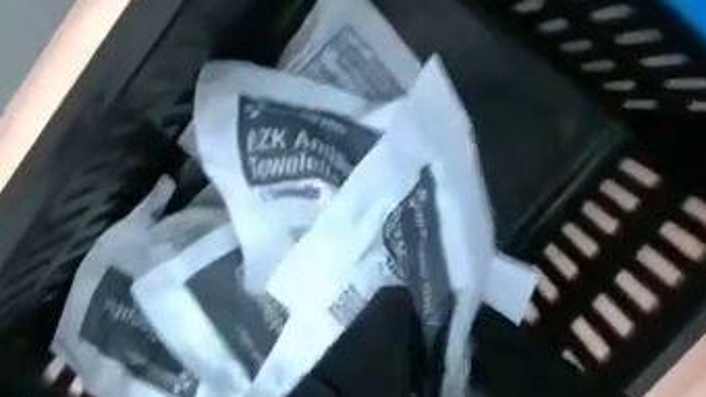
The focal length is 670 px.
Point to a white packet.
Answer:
[457, 206]

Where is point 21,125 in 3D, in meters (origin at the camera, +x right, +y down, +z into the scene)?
(-0.077, -0.017, 0.156)

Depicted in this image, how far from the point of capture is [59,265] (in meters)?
0.147

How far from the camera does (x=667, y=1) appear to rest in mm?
105

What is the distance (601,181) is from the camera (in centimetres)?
16.2

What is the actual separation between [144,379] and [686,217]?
12.2 cm

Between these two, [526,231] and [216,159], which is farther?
[526,231]

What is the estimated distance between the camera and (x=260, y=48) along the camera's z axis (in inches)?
5.99

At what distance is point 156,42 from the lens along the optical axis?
0.363 feet

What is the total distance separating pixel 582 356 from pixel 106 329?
0.106m

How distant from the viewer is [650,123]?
0.151 metres

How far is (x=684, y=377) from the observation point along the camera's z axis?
188 mm

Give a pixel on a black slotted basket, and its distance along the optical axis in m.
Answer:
(596, 167), 0.164 m

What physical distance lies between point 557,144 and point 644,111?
0.075 feet

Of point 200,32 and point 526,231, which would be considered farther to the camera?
point 526,231

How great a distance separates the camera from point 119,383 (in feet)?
0.506

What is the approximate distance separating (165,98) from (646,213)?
105 millimetres

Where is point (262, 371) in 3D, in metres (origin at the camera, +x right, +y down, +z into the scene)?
(-0.019, 0.036, 0.139)

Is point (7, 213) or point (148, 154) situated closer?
point (7, 213)
